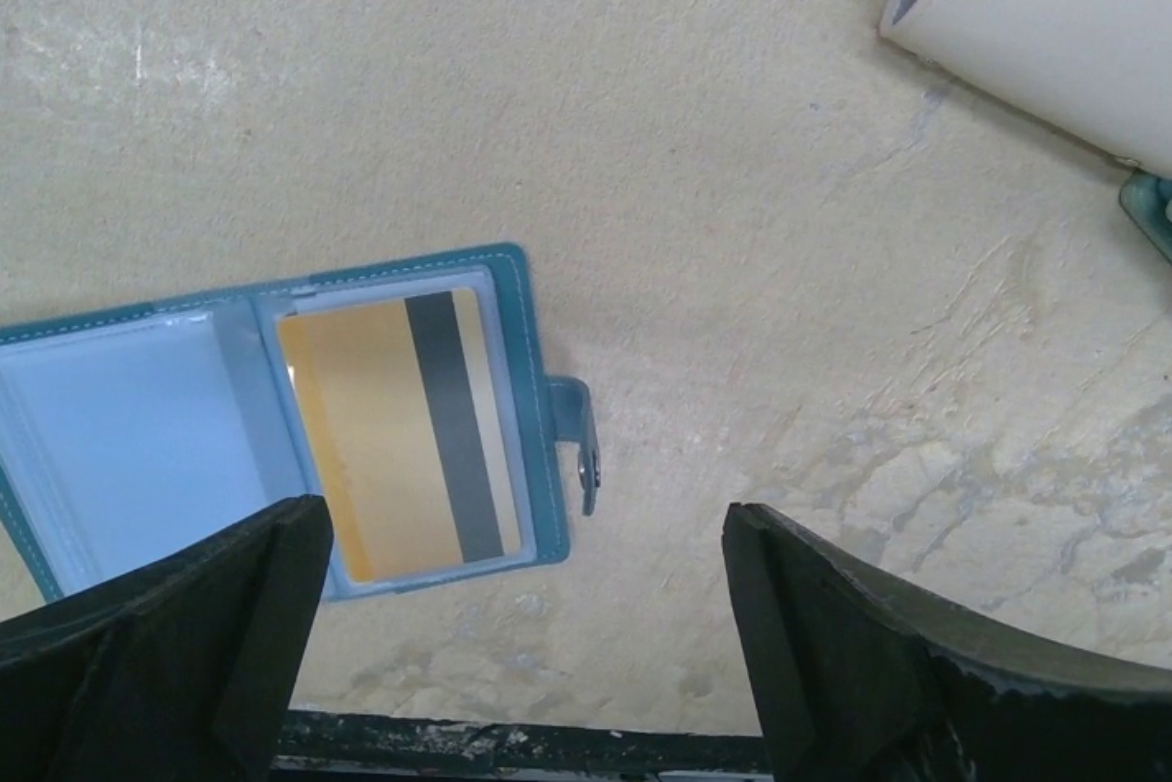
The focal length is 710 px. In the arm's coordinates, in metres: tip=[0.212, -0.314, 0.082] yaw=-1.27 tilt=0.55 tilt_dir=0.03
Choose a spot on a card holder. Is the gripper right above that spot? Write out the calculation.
Card holder: at (349, 386)
Spot straight below the gripper: (499, 415)
Error right in the picture ≈ -0.042 m
Error up in the picture ≈ 0.011 m
Picture right, in the arm's axes = (cos(yaw), sin(yaw)) = (cos(-1.27), sin(-1.27)) = (0.296, -0.955)
Picture up, in the arm's axes = (-sin(yaw), cos(yaw)) = (0.955, 0.296)
Move = error right * picture right + error up * picture up = -0.042 * (0.296, -0.955) + 0.011 * (0.955, 0.296) = (-0.002, 0.043) m
Goal = tip + move = (0.212, -0.314) + (-0.002, 0.043) = (0.210, -0.271) m
Length of the move = sqrt((-0.002)^2 + 0.043^2) = 0.043 m
Lined up (within 0.02 m)? 0.043 >= 0.02, so no
